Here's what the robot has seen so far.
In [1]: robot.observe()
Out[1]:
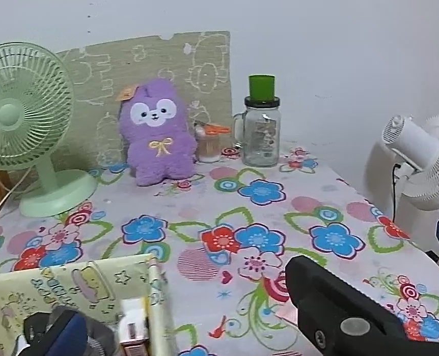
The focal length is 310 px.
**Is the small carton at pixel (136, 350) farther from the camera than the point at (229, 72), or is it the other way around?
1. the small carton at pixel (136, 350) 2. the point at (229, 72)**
2

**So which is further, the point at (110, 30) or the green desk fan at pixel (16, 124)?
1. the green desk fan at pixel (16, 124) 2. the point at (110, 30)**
2

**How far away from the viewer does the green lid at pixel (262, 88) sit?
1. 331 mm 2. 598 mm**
2

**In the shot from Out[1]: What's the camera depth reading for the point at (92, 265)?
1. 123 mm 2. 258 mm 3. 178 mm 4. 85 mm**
2

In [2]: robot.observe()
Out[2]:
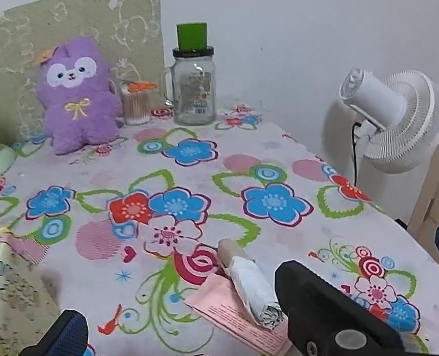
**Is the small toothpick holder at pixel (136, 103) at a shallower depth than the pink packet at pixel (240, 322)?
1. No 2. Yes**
1

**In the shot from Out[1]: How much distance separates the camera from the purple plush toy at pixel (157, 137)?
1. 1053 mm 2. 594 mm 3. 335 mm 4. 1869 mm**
2

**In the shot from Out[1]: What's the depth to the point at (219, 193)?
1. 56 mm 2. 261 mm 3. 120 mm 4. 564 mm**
4

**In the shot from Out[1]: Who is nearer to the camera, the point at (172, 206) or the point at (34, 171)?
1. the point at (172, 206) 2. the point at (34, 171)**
1

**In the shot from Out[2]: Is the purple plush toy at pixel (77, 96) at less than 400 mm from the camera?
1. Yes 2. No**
2

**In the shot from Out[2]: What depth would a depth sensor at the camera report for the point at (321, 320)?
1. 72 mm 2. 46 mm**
1

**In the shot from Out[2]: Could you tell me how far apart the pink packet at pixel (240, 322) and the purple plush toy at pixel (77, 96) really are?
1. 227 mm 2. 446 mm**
2

